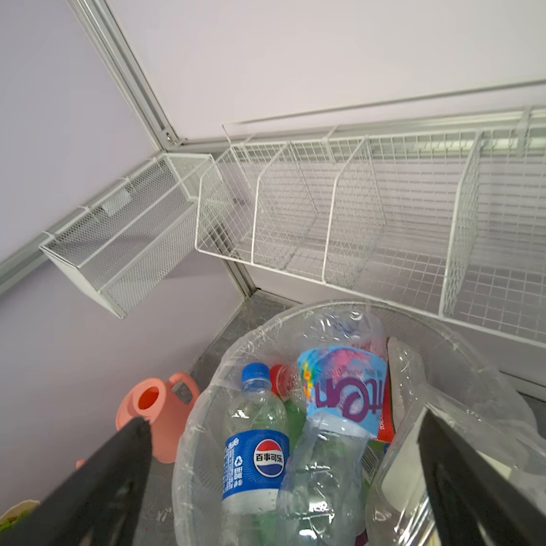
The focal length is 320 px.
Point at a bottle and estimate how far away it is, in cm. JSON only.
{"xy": [256, 425], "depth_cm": 27.5}
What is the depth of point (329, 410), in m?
0.260
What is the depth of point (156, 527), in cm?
51.0
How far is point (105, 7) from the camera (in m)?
0.482
